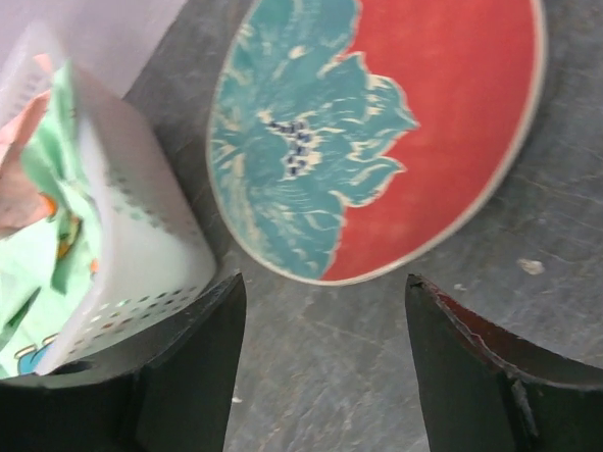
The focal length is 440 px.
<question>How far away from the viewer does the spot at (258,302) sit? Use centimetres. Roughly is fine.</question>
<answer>30 centimetres</answer>
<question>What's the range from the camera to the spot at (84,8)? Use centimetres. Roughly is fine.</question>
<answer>42 centimetres</answer>
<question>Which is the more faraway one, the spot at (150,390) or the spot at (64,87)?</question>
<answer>the spot at (64,87)</answer>
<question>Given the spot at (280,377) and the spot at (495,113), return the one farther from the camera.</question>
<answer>the spot at (280,377)</answer>
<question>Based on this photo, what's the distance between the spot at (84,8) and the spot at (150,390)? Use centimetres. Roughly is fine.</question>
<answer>45 centimetres</answer>
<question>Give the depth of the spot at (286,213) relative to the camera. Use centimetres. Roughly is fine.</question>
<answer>27 centimetres</answer>
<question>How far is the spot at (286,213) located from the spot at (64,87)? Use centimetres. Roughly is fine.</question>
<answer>15 centimetres</answer>
